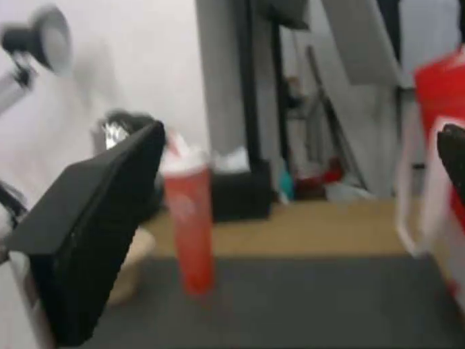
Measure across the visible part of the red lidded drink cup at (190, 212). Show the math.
True span ≈ 7.1 cm
Edges: (170, 215), (211, 210)
Span in the image = √((211 - 170)² + (215 - 210)²) = 41 px
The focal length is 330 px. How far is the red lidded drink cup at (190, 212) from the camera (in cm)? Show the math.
Distance from the camera = focal length · true span / span in the image = 330 · 7.1 / 41 = 57.1 cm
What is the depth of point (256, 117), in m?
1.024
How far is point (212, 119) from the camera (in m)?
0.964
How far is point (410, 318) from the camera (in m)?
0.470
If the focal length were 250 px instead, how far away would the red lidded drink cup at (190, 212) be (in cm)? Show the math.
Distance from the camera = focal length · true span / span in the image = 250 · 7.1 / 41 = 43.3 cm
